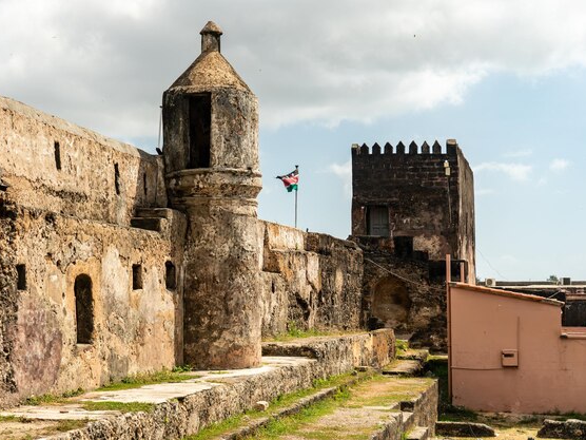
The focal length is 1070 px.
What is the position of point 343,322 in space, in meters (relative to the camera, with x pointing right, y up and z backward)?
(1.08, -2.20, -23.07)

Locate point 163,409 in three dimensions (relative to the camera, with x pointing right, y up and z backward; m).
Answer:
(-1.06, -1.55, -8.76)

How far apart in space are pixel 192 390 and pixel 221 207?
3.15 m

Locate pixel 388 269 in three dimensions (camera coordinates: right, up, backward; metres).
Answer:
(2.34, -1.21, -26.20)

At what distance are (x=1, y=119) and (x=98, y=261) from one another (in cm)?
173

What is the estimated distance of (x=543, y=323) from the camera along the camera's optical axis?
68.7 feet

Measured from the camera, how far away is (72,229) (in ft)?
31.7

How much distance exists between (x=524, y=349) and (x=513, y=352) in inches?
9.2

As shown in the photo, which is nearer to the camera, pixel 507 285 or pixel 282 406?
pixel 282 406

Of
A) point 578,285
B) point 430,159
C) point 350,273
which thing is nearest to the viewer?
point 350,273

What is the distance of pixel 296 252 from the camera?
1936cm

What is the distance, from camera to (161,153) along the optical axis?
12728 mm

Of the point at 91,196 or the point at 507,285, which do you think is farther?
the point at 507,285

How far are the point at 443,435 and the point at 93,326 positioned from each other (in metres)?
9.65

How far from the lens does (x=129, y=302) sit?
430 inches

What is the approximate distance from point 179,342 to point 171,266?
90cm

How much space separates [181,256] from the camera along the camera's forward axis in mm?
12354

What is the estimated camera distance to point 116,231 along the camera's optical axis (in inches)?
418

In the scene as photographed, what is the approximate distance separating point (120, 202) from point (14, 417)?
394 cm

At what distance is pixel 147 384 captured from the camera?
10580mm

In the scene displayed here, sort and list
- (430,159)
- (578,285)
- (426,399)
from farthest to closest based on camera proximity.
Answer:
(578,285) > (430,159) > (426,399)

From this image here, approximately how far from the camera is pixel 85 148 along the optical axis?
35.2 ft

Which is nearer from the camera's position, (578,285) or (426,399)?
(426,399)
